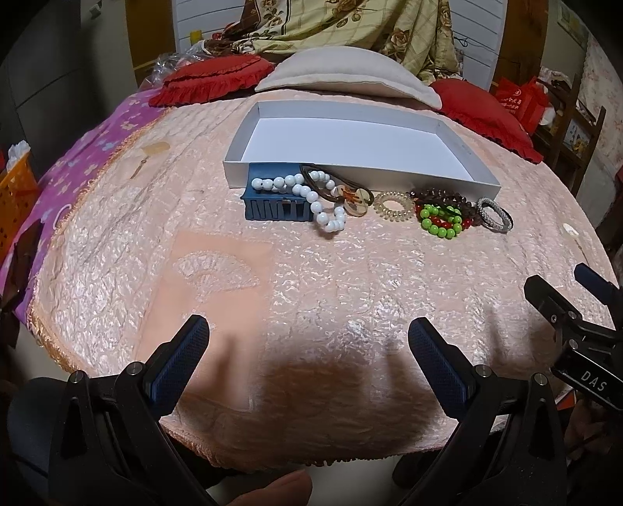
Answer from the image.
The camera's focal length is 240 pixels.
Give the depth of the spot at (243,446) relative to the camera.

roughly 10.5 cm

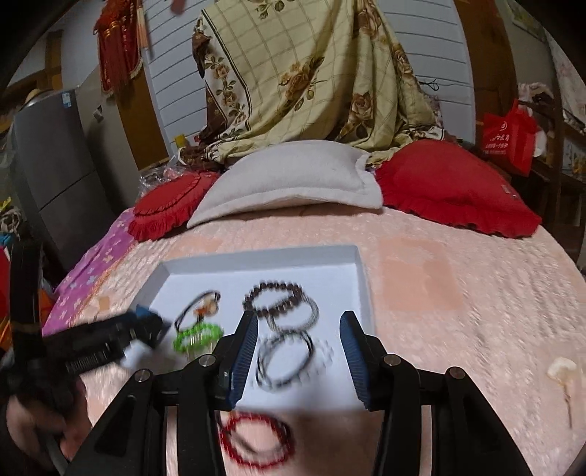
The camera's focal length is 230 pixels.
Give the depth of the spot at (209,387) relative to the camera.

roughly 6.6 cm

